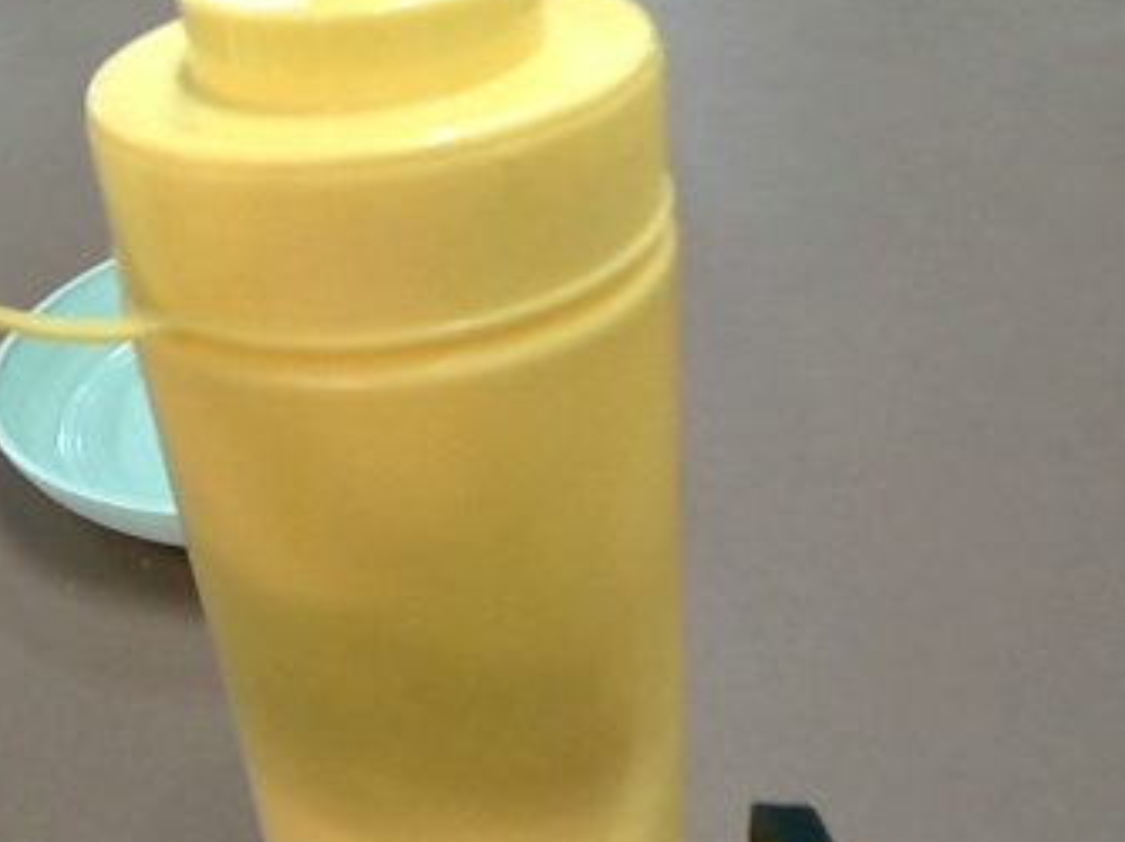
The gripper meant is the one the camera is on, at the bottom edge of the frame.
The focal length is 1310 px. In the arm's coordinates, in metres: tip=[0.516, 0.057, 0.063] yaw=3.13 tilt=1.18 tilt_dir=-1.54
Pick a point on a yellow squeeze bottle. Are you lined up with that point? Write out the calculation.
Yellow squeeze bottle: pixel (405, 527)
Going straight down, the gripper lands at: (377, 834)
Gap right in the picture ≈ 0.011 m
Gap up in the picture ≈ -0.005 m (as if seen from straight overhead; perspective puts the point's pixel above the landing spot)
Picture right, in the arm's axes = (cos(yaw), sin(yaw)) = (cos(3.13), sin(3.13)) = (-1.000, 0.012)
Picture up, in the arm's axes = (-sin(yaw), cos(yaw)) = (-0.012, -1.000)
Move = gap right · picture right + gap up · picture up = 0.011 · (-1.000, 0.012) + (-0.005) · (-0.012, -1.000) = (-0.011, 0.005) m
Target = tip + move = (0.516, 0.057) + (-0.011, 0.005) = (0.505, 0.062) m
Length of the move = √((-0.011)² + 0.005²) = 0.012 m
Lined up (within 0.02 m)? 0.012 < 0.02, so yes
